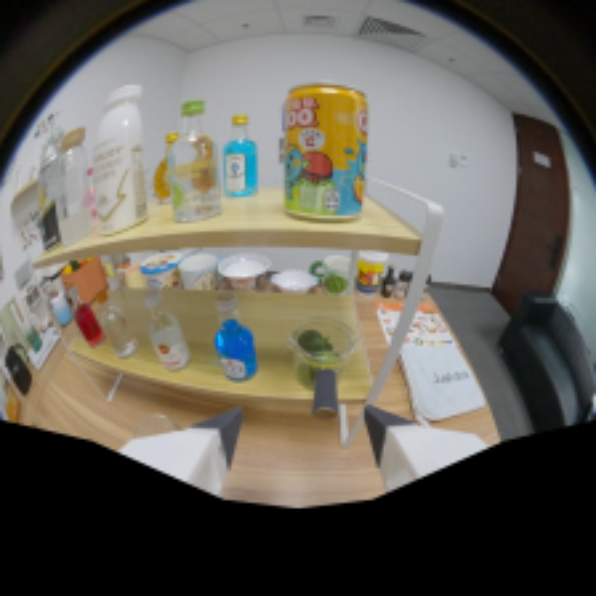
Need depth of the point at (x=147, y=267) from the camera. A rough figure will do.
The point at (x=147, y=267) lies at roughly 0.58 metres from the camera.

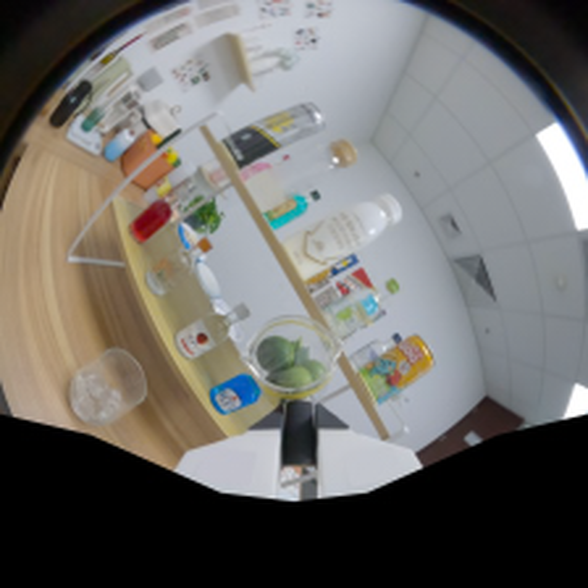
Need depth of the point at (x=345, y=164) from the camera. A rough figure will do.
The point at (x=345, y=164) lies at roughly 0.25 metres from the camera.

